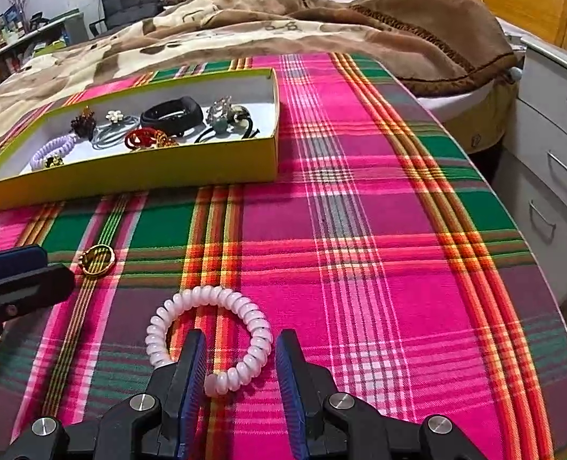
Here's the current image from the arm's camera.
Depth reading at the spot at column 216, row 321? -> around 142 mm
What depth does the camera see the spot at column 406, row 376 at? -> around 120 mm
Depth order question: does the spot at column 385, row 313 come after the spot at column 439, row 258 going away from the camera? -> no
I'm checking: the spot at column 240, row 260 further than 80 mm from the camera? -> yes
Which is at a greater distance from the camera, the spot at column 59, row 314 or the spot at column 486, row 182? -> the spot at column 486, row 182
